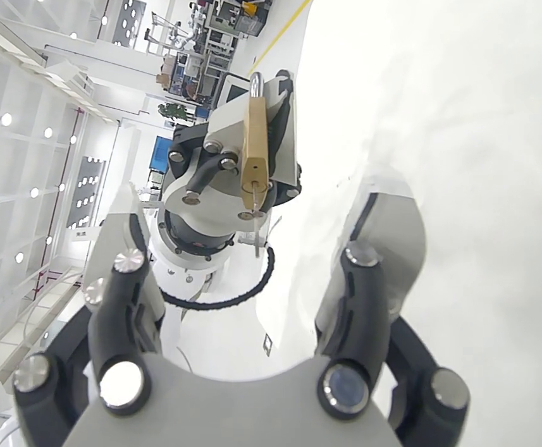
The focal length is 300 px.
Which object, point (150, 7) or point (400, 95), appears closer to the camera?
point (400, 95)

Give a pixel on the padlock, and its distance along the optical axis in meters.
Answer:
[255, 146], 0.121 meters

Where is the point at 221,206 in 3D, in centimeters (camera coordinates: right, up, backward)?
(-3.1, 1.1, -19.9)

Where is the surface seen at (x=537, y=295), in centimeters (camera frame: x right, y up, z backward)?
(14.1, -3.8, -18.0)

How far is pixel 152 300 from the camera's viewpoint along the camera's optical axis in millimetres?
86

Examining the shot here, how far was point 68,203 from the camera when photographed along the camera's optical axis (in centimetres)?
544.5

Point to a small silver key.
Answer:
(257, 233)

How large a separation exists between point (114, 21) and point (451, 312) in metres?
7.14

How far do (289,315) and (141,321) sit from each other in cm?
39.2

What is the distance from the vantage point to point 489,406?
19.6cm

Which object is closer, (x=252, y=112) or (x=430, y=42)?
(x=252, y=112)

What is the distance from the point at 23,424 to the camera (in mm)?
61

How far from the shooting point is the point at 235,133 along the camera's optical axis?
0.15m

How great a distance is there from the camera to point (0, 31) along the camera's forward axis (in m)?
2.63

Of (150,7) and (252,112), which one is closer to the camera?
(252,112)

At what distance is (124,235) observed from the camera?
94 millimetres

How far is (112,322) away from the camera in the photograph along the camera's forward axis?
0.230ft

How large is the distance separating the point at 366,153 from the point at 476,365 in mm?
206

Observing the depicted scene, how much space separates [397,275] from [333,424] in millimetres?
47
